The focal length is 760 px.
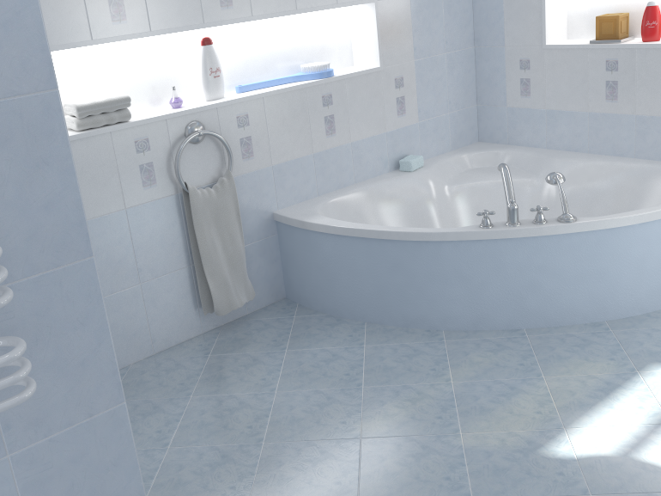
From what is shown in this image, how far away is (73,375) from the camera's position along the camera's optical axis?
1.53 metres

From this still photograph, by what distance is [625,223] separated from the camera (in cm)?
305

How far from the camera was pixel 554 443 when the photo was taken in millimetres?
2442

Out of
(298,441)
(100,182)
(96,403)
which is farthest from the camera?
(100,182)

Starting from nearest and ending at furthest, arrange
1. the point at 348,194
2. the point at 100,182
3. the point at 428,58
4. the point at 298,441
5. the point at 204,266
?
the point at 298,441 → the point at 100,182 → the point at 204,266 → the point at 348,194 → the point at 428,58

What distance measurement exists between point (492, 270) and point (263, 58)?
58.8 inches

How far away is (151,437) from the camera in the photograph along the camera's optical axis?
2710 millimetres

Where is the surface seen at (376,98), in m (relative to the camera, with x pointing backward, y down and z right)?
(-3.91, -0.77, 0.24)

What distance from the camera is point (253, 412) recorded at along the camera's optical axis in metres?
2.80

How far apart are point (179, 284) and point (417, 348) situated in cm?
107

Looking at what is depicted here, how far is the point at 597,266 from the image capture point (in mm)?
3105

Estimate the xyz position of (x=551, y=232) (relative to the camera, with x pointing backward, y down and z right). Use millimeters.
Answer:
(-3038, -62, 876)

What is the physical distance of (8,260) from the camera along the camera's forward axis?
1.40 m

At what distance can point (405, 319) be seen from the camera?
330 cm

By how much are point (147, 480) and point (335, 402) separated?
72 centimetres

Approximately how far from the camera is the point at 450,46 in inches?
166

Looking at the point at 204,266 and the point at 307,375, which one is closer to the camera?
the point at 307,375

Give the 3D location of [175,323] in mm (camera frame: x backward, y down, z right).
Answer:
(-3366, 334, -686)

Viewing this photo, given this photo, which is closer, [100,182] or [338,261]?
[100,182]

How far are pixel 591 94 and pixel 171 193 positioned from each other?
2186 millimetres

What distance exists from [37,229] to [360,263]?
2.01 meters

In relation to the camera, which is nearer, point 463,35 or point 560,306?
point 560,306

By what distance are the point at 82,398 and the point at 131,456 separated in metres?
0.19
